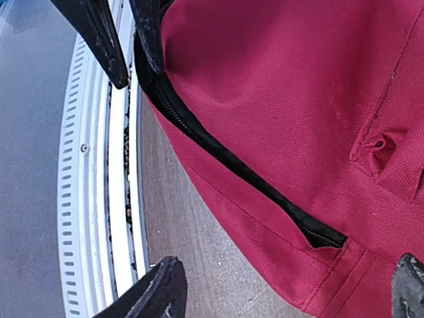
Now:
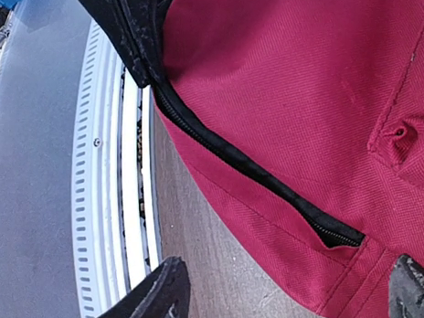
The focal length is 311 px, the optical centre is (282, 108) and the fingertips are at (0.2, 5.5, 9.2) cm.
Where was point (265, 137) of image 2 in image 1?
[257, 146]
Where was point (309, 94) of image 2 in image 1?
[298, 108]
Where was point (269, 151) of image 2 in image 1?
[260, 158]
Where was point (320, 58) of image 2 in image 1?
[309, 75]
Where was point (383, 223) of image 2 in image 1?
[363, 226]
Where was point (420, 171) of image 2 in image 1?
[397, 179]
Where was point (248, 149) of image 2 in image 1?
[242, 155]
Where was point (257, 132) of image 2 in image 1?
[250, 140]
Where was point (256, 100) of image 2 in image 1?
[249, 112]
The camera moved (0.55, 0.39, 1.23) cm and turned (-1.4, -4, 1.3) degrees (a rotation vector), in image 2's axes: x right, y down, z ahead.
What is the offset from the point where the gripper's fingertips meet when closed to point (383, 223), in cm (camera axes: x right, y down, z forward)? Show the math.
Match in image 1: (363, 226)
Lens distortion: too large to triangulate
Depth by eye ≈ 13.6 cm
Right of the camera ≈ 4.8 cm
Down from the camera ≈ 5.5 cm
Offset = (right, down, depth) − fingertips = (4.8, 5.5, 13.6) − (0.2, 5.5, 9.2) = (4.6, 0.0, 4.4) cm
Would closing now pinch that exact spot? no
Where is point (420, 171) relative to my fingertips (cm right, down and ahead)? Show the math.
Match in image 1: (397, 179)
Lens distortion: too large to triangulate
Depth by eye ≈ 11.0 cm
Right of the camera ≈ 5.3 cm
Down from the camera ≈ 2.4 cm
Offset = (right, down, depth) − fingertips = (5.3, 2.4, 11.0) − (0.2, 5.5, 9.2) = (5.1, -3.1, 1.8) cm
Would closing now pinch that exact spot? no
